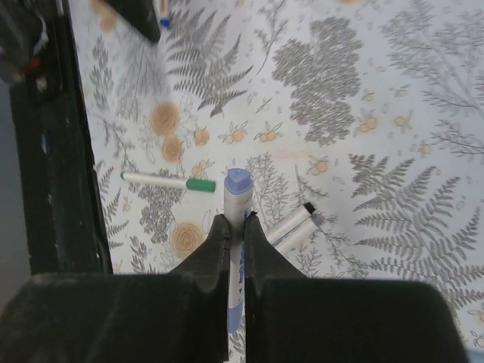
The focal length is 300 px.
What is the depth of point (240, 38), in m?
0.330
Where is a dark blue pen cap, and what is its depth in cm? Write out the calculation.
Location: (237, 181)
Edges: (224, 181), (252, 181)
Span in pixels = 252 - 224 = 28 px
True span ≈ 1.3 cm
Depth = focal length · true span / span in pixels = 300 · 1.3 / 28 = 13.9 cm
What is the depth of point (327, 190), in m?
0.283
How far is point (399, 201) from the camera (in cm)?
26.1
